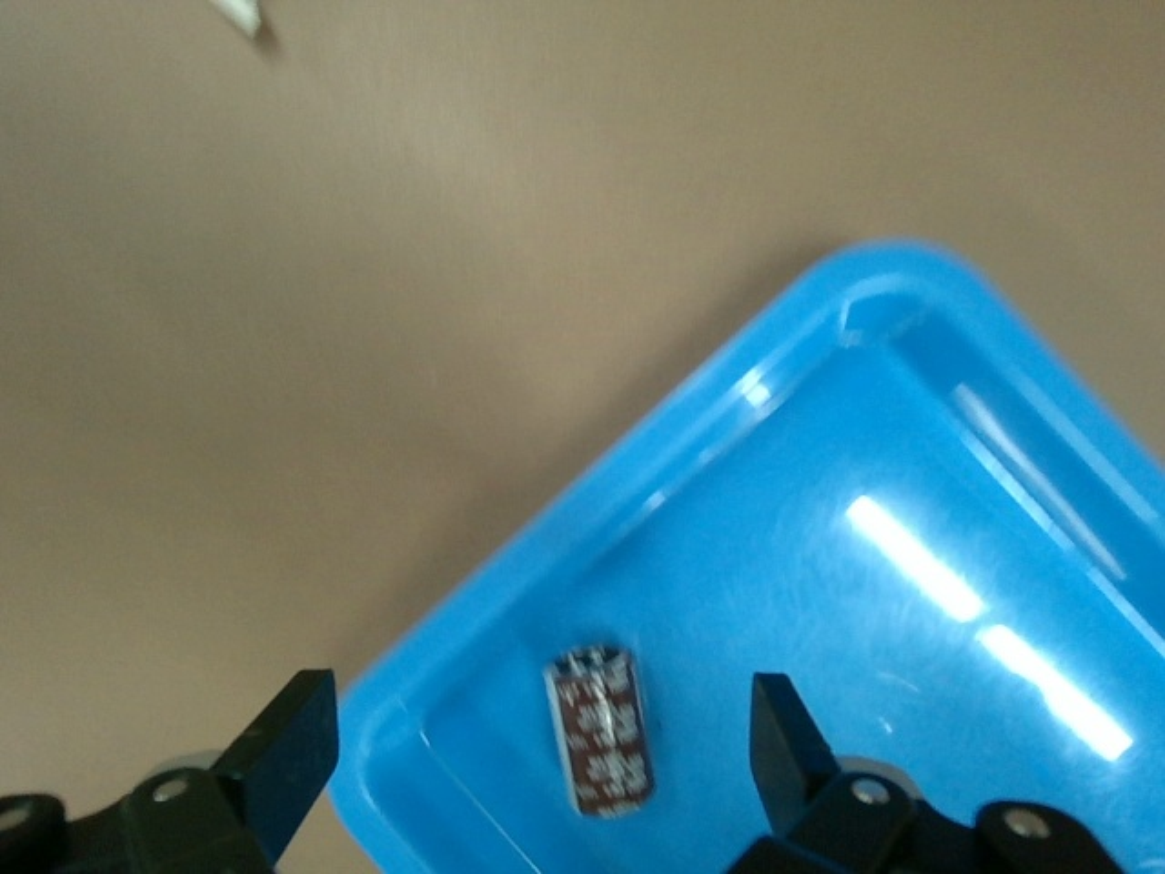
gripper opening for the dark brown electrolytic capacitor (cm):
3
the dark brown electrolytic capacitor maximum length (cm):
5
viewer distance to the dark brown electrolytic capacitor (cm):
22
